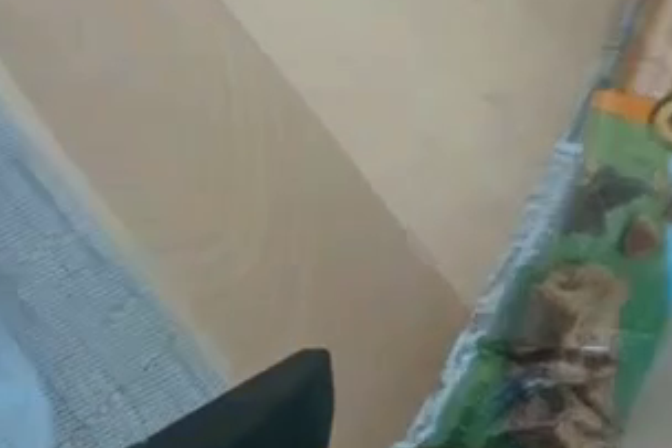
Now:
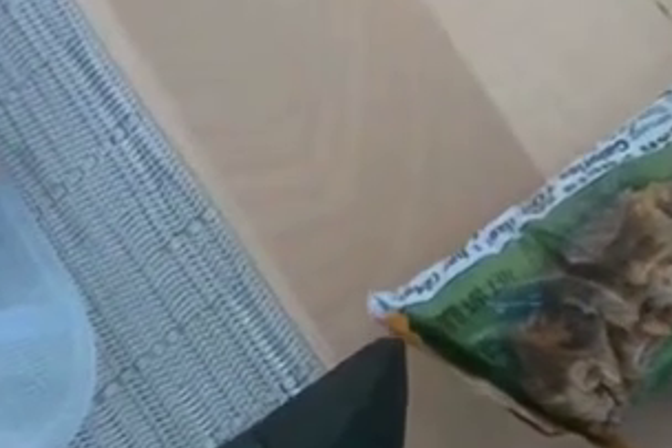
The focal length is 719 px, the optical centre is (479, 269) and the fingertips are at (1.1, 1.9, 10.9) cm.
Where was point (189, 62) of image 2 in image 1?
[116, 168]
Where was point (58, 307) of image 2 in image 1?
[16, 381]
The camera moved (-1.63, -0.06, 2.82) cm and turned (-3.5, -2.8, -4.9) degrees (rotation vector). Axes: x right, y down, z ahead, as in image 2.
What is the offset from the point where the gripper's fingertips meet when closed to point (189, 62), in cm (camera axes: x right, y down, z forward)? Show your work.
Match in image 1: (116, 168)
Lens distortion: small
With the camera's turn undone = (116, 168) rotated by (3.5, 2.8, 4.9) degrees = (167, 97)
Disparity in y = 97 - 62 = 35 px
Pixels from centre = 97 - 269 = -172 px
Depth = (focal length · move down - pixels from centre · move ahead) / disparity = (719 · (-0.06) - (-172) · 2.82) / 35 = (-43.14 - (-485.04)) / 35 = 441.9 / 35 = 12.6 cm
Right of the camera = (x - centre x) · depth / focal length = (189 - 479) · 12.6 / 719 = -5.1 cm
Down from the camera = (y - centre y) · depth / focal length = (62 - 269) · 12.6 / 719 = -3.6 cm
Offset = (right, down, depth) - fingertips = (-5.1, -3.6, 12.6) - (1.1, 1.9, 10.9) = (-6.2, -5.5, 1.7) cm
Between the fingers? no
